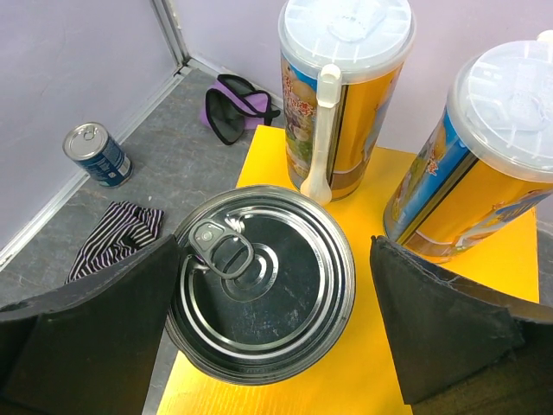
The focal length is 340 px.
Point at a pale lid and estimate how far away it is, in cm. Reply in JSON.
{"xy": [359, 36], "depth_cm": 15.3}
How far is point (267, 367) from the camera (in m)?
0.132
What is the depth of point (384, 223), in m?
0.263
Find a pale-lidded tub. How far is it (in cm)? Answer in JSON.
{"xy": [482, 169], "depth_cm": 13.9}
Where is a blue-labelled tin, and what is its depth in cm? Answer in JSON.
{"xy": [89, 144], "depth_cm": 61.8}
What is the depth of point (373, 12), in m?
0.159
